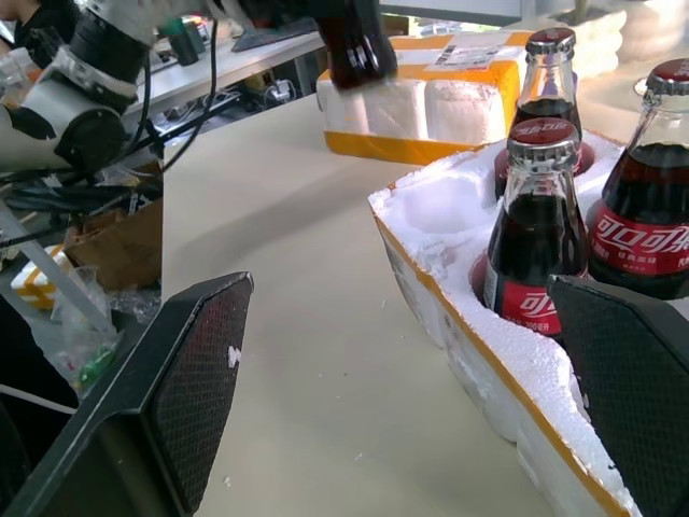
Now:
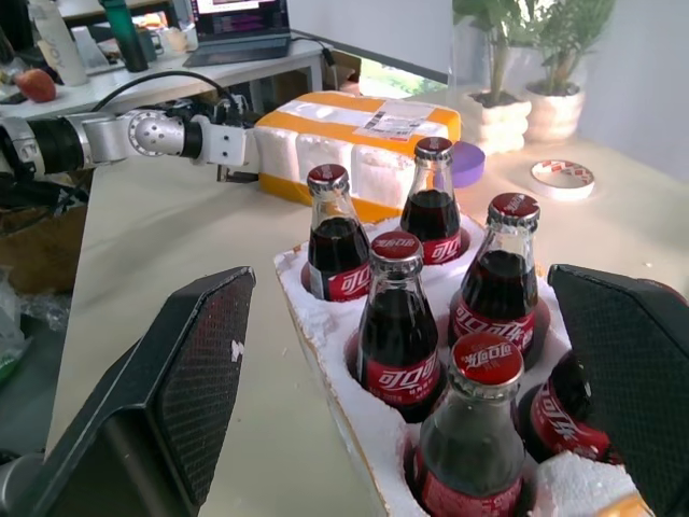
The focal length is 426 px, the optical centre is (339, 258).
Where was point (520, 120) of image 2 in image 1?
[613, 34]
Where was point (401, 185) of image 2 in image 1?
[485, 118]
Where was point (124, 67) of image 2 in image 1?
[177, 62]
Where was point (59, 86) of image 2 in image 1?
hidden
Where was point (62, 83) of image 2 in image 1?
hidden
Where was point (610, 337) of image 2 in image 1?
on the gripper
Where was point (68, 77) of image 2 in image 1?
hidden
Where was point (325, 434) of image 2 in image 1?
[445, 384]
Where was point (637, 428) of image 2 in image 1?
on the gripper
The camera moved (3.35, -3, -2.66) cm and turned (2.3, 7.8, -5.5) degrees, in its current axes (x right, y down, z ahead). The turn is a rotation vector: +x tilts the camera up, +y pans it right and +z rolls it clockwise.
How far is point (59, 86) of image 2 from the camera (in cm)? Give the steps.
Match in image 1: hidden, so can't triangulate
Depth by eye ≈ 126.1 cm
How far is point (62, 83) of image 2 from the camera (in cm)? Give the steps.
Match in image 1: hidden, so can't triangulate
Depth by eye ≈ 126.9 cm
